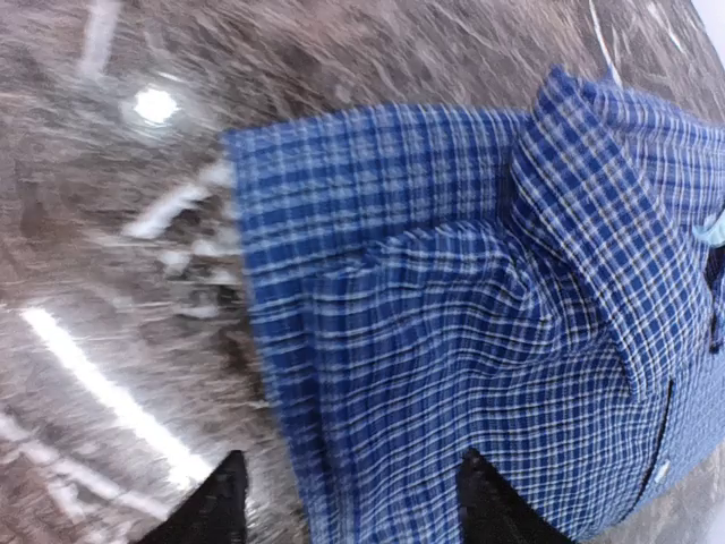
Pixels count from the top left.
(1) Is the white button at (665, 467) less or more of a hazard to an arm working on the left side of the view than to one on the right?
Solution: less
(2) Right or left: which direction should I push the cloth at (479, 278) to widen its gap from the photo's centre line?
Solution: right
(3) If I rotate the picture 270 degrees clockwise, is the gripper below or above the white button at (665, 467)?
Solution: below
